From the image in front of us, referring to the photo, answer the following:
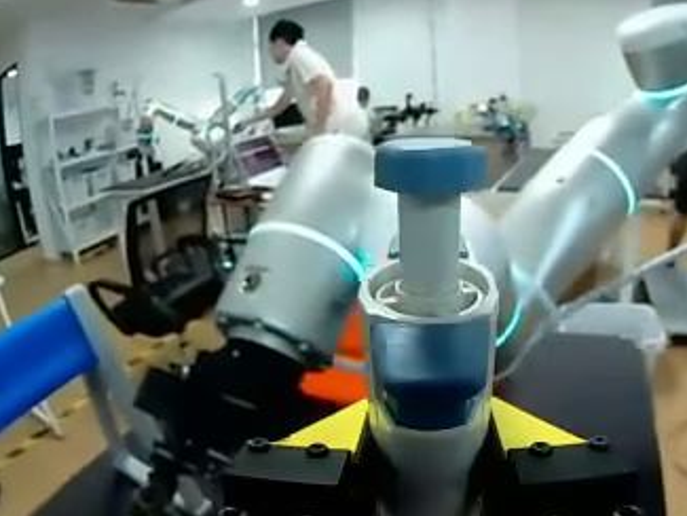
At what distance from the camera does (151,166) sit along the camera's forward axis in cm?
489.5

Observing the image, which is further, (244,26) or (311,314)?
(244,26)

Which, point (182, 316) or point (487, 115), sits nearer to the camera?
point (182, 316)

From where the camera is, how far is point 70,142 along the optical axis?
13.183 ft

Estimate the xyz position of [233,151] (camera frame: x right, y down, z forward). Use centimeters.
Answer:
(-60.3, -56.0, 232.2)

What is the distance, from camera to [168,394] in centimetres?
25.5

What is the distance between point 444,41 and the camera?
479.9 cm

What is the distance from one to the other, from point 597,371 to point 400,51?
5.283m

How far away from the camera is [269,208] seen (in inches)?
13.81

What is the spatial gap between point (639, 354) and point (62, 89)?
16.444 ft

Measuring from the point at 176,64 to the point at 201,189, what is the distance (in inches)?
170.62

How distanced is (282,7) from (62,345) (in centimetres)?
622.0

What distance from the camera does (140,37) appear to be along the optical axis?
177.64 inches

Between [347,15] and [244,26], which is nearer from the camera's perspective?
[347,15]

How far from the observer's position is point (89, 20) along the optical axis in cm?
387.5

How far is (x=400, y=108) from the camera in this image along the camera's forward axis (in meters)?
4.890

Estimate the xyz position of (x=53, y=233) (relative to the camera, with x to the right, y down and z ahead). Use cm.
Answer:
(-320.8, -21.2, 417.7)

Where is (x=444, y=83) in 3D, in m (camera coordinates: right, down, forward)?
(1.167, -2.091, 4.985)

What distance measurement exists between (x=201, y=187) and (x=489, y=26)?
4.123 m

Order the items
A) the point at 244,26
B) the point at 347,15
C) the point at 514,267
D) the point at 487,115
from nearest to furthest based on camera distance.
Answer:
the point at 514,267
the point at 487,115
the point at 347,15
the point at 244,26

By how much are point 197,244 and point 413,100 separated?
368.9 cm

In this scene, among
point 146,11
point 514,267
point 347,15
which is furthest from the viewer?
point 347,15

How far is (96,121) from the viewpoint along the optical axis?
4256 mm
